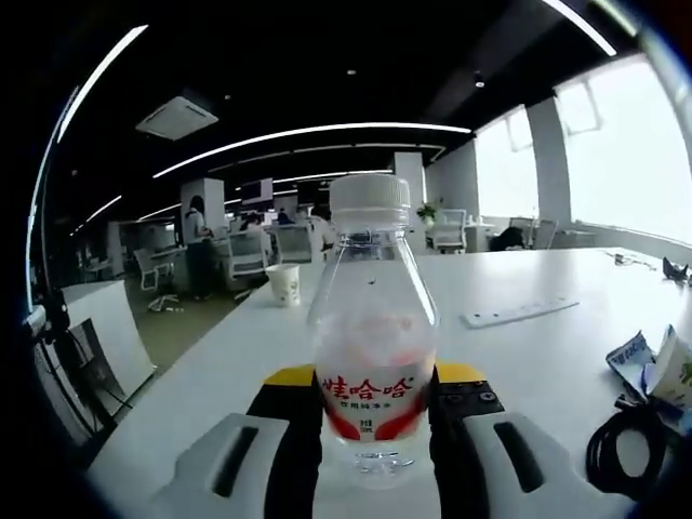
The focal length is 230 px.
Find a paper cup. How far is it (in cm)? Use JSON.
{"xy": [283, 283], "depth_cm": 44.1}
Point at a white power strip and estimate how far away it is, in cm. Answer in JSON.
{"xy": [519, 313], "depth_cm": 33.9}
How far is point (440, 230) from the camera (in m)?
3.02
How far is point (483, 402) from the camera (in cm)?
6.5
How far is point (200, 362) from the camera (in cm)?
24.0
